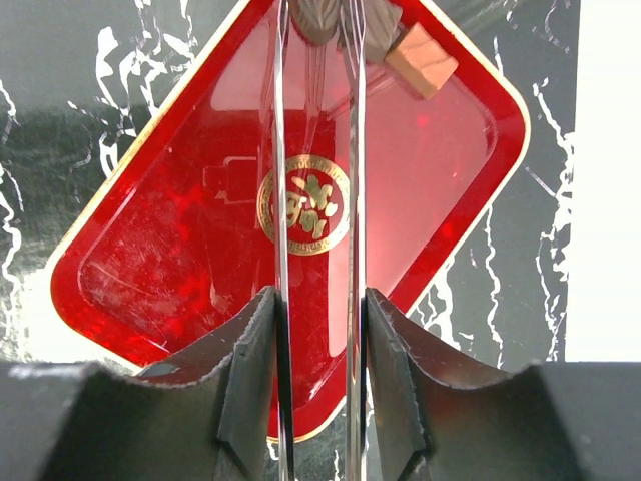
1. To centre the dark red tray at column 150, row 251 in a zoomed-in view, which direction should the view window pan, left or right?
Left
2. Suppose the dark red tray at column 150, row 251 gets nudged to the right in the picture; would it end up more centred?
Yes
